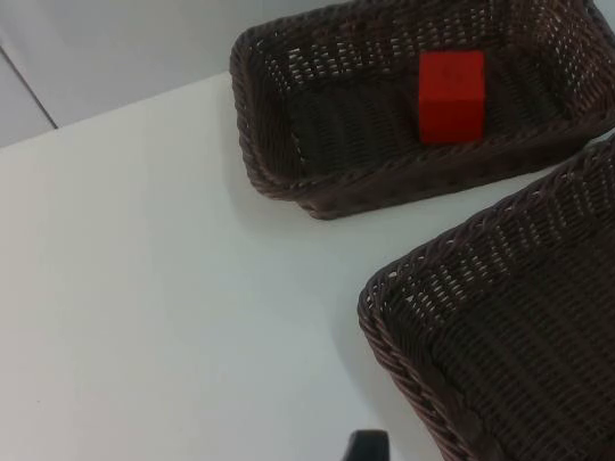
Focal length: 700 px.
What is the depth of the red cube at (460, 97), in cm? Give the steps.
Physical span ≈ 4.9 cm
Edges: (419, 97), (485, 97)
Apparent span = 485 - 419 = 66 px
Distance from the camera = focal length × physical span / apparent span = 700 × 4.9 / 66 = 52.0 cm
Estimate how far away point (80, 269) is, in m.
0.565
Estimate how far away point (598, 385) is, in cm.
45.1
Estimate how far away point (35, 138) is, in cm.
65.1
